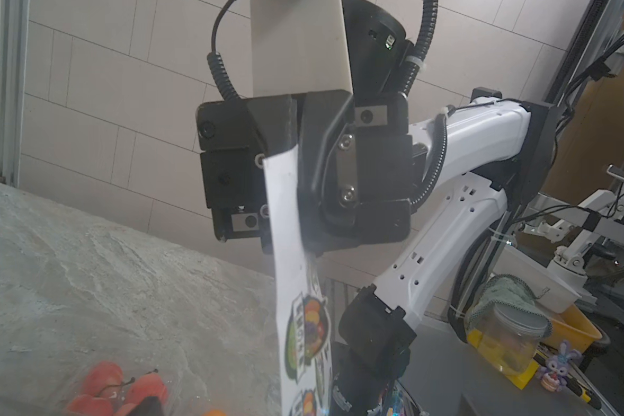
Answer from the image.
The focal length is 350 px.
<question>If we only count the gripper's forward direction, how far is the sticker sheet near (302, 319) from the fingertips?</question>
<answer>Approx. 2.8cm</answer>
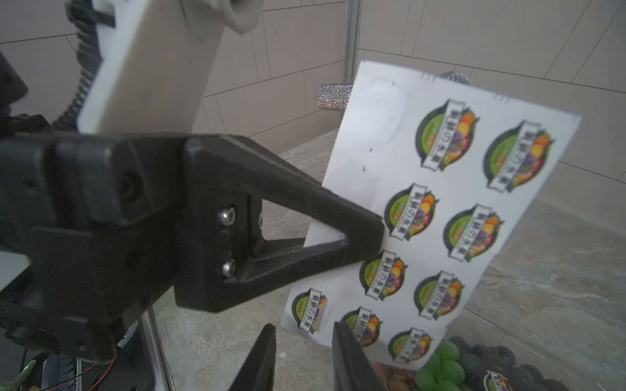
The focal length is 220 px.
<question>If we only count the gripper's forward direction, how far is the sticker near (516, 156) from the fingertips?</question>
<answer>Approx. 1.8cm</answer>
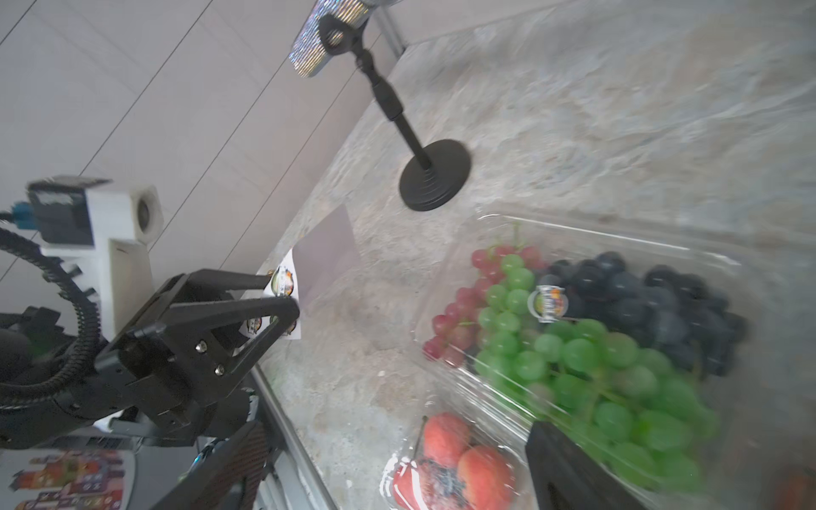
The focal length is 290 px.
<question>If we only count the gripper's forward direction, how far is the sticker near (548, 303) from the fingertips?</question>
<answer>Approx. 9.9cm</answer>
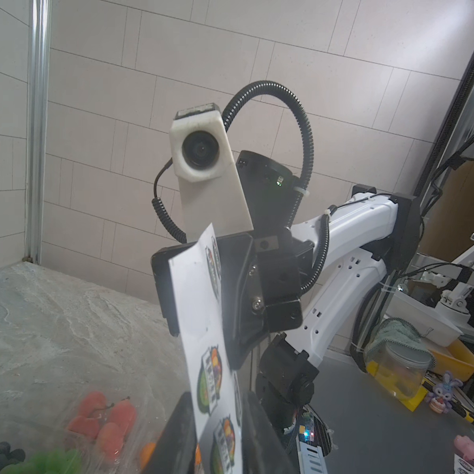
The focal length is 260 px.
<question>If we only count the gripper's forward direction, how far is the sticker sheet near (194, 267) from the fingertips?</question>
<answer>Approx. 0.8cm</answer>
